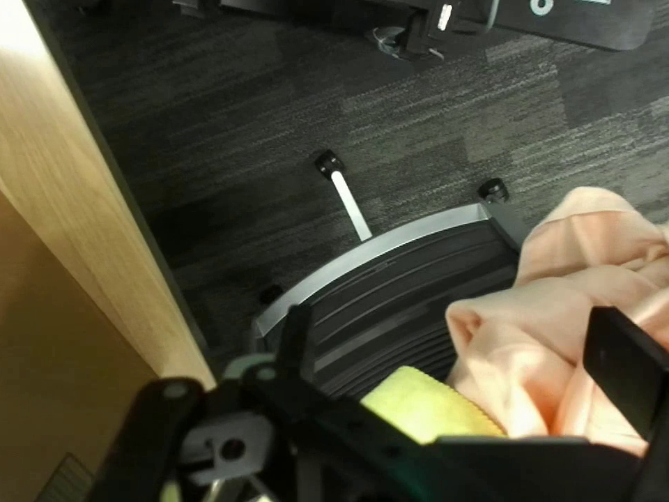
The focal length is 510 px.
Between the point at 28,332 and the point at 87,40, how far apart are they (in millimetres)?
965

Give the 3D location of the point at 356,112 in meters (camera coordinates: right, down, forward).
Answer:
(0.056, -0.345, 1.274)

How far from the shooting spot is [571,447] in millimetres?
93

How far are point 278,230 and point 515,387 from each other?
116.8cm

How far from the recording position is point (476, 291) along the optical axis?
2.261 feet

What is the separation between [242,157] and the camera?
130.3 cm

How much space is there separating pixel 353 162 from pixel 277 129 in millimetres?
207

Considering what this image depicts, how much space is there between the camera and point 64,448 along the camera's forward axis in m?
0.450

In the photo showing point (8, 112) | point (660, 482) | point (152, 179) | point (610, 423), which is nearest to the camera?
point (660, 482)

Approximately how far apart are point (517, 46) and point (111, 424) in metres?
1.192

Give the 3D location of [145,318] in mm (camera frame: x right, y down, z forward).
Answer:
(-223, 80, 615)

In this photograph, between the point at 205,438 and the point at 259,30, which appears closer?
the point at 205,438

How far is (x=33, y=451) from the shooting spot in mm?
420

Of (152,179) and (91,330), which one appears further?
(152,179)

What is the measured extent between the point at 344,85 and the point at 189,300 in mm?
709

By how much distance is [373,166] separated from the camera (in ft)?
4.322

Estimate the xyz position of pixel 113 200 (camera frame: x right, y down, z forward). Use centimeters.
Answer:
(-24.2, -5.5, 57.1)

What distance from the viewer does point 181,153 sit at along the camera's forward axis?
130.0 centimetres

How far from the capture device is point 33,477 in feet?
1.335

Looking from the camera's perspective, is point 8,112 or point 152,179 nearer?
point 8,112

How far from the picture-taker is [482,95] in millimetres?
1271

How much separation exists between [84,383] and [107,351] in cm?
6.4

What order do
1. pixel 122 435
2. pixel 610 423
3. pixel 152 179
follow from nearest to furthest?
pixel 122 435 < pixel 610 423 < pixel 152 179
